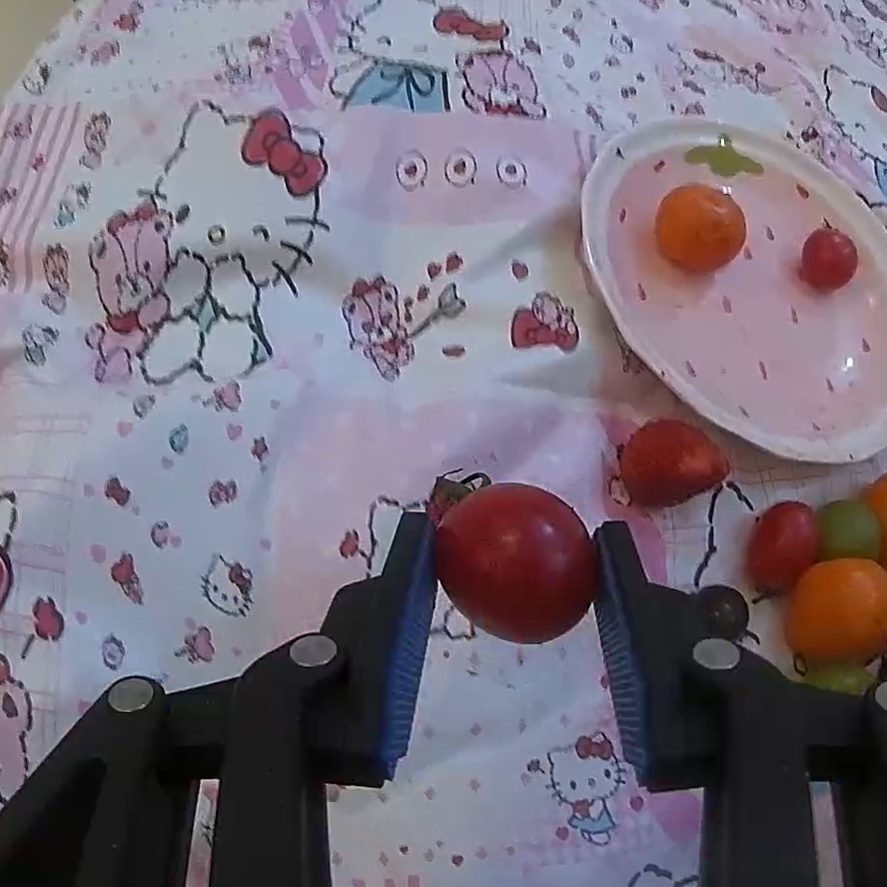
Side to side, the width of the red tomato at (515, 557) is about 3 cm.
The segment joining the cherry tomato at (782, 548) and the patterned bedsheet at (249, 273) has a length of 24 cm.
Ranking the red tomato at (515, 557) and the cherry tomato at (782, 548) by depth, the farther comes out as the cherry tomato.
